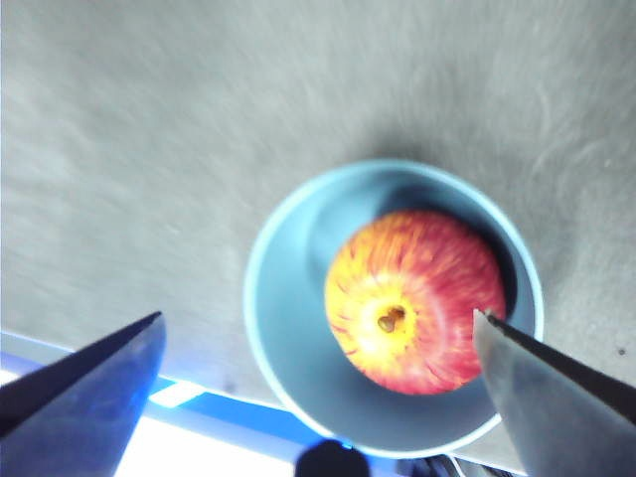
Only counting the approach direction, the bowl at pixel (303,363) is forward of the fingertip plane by 2.5 inches.
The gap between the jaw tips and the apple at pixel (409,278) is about 1.7 inches.
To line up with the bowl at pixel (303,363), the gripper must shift left.
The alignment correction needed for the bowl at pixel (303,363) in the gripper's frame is 0.4 inches to the left and 2.4 inches down.
